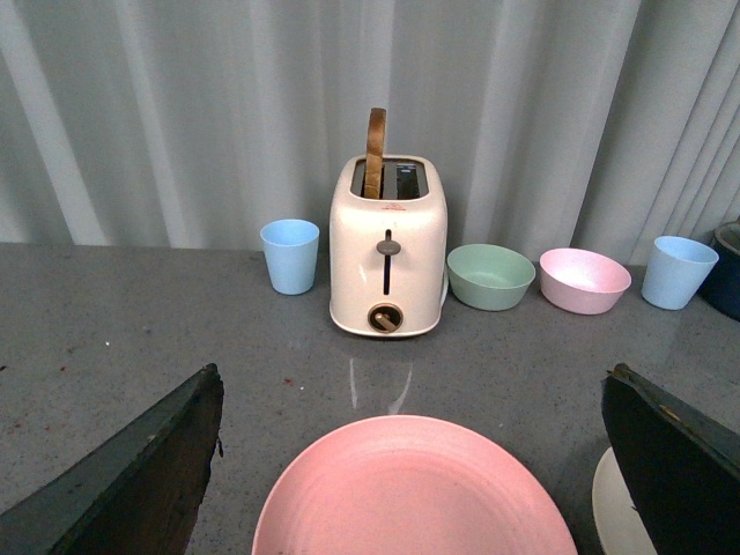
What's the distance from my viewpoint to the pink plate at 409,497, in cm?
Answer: 38.7 cm
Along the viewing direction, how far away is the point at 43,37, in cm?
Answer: 57.2 cm
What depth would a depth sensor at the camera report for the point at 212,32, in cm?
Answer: 58.5 cm
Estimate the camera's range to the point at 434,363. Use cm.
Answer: 52.7 cm
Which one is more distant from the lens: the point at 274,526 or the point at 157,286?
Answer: The point at 157,286
